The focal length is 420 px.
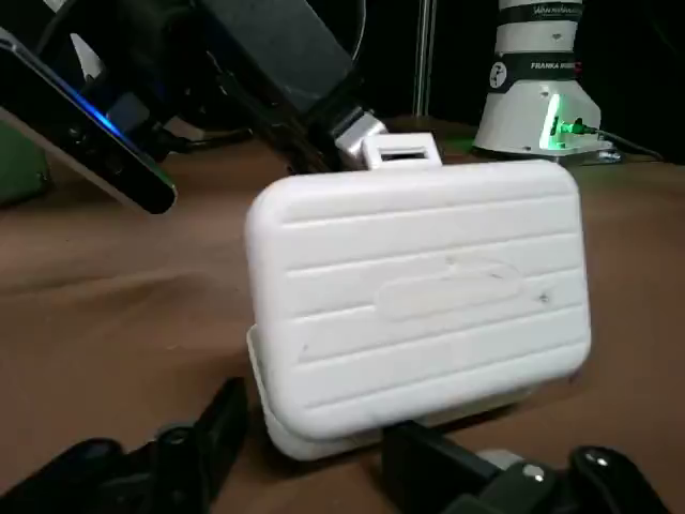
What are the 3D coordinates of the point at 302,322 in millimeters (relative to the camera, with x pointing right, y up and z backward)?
(-10, -15, -102)

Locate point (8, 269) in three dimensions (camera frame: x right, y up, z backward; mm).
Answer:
(-229, -4, -280)

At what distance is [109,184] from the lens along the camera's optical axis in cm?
20.4

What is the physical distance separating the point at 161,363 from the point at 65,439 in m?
0.047

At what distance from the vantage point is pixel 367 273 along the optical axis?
0.106m

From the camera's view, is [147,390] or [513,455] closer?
[513,455]

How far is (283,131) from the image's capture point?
5.90 inches

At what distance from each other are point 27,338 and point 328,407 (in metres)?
0.187

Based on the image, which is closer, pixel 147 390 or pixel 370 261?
pixel 370 261

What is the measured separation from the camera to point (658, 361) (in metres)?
0.191

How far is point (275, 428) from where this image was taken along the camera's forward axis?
12.0 centimetres

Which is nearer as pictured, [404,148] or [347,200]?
[347,200]

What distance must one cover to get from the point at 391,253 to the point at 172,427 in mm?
74

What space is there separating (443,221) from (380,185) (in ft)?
0.064

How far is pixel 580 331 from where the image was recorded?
127 millimetres

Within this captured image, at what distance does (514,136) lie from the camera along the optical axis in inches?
24.40

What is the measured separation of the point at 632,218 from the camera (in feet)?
1.249

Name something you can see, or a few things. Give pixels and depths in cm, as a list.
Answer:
- medicine box (417, 299): 11.0 cm
